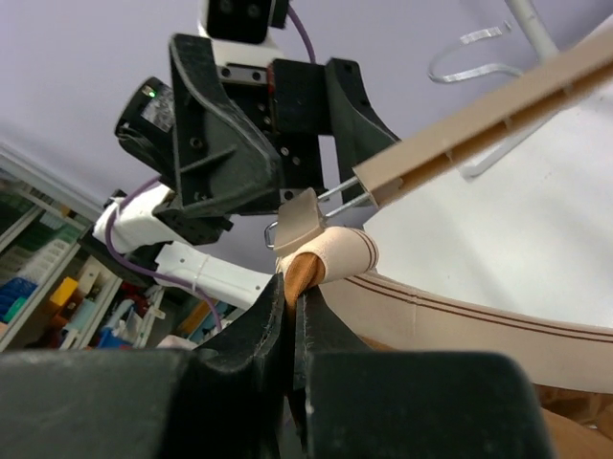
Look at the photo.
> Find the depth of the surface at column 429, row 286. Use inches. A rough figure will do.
approx. 22 inches
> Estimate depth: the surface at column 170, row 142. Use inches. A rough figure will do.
approx. 11 inches
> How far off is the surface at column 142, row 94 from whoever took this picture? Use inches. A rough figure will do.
approx. 11 inches
